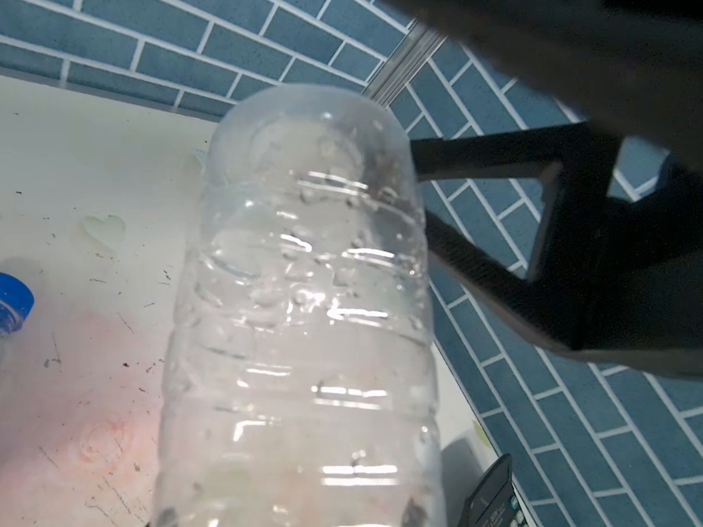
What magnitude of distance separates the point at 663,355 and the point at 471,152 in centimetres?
6.9

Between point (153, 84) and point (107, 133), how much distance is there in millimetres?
113

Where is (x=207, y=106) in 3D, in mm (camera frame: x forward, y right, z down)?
(493, -192, -190)

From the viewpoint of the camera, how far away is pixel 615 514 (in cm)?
50.7

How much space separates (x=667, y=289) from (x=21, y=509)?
27.9 cm

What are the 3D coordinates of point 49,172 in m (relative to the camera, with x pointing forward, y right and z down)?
(0.279, -0.245, -0.070)

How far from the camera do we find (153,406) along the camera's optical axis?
0.791 ft

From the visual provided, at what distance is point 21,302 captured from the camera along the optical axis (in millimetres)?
190

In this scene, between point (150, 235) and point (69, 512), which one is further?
point (150, 235)

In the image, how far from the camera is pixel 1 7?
0.29 m

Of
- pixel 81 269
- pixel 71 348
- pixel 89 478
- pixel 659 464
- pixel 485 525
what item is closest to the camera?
pixel 89 478

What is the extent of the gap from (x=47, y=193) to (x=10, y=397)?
0.505 feet

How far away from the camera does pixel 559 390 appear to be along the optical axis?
0.54 metres

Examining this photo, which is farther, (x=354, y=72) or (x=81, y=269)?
(x=354, y=72)

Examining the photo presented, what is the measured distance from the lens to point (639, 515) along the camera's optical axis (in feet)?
1.62

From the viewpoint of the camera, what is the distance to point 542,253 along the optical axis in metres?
0.12

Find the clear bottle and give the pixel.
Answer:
(300, 345)

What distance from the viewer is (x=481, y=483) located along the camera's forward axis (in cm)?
38.5
